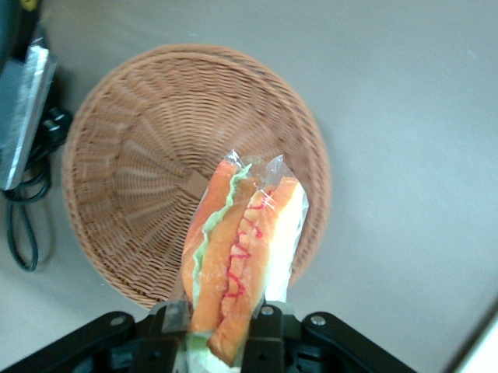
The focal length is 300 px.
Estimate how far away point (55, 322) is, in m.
0.431
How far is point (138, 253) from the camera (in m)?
0.372
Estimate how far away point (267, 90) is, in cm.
29.0
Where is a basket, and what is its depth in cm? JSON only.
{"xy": [133, 163], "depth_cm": 36.4}
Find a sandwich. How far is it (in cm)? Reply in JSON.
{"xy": [241, 249], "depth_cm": 13.6}
